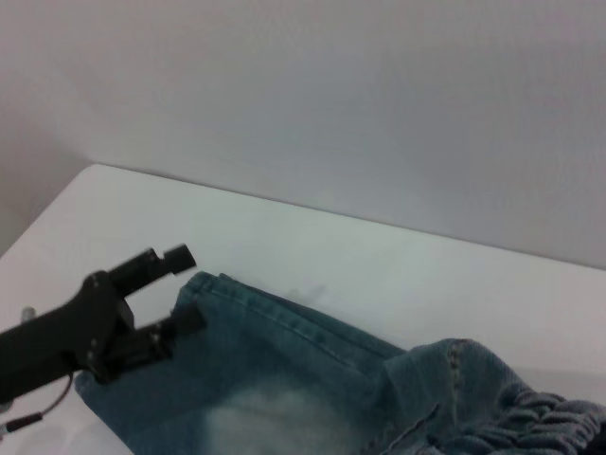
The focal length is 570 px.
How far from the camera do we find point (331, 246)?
55.3cm

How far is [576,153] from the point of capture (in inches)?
13.56

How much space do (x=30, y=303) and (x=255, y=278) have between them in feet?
1.08

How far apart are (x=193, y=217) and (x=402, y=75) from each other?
15.19 inches

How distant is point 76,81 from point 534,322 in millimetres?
533

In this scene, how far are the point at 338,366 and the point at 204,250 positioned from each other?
237 mm

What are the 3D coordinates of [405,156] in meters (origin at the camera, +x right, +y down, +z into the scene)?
(0.073, -0.055, 0.435)

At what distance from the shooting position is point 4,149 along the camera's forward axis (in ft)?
3.57

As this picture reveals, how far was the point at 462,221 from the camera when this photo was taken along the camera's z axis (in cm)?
46.7

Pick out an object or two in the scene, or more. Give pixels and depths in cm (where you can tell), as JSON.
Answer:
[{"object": "waist", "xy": [550, 417]}, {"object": "hem", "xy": [204, 283], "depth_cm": 58.6}, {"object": "pale wall", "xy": [379, 114], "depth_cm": 40.9}]

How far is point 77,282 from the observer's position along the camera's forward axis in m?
0.70

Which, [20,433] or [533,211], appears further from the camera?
[20,433]

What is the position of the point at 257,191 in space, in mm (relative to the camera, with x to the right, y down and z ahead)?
(-59, -41, 643)

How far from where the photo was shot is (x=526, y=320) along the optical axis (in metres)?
0.42

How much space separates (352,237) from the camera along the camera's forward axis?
1.802 ft

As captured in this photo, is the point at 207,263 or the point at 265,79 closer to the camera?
the point at 265,79

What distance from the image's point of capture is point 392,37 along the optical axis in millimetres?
342
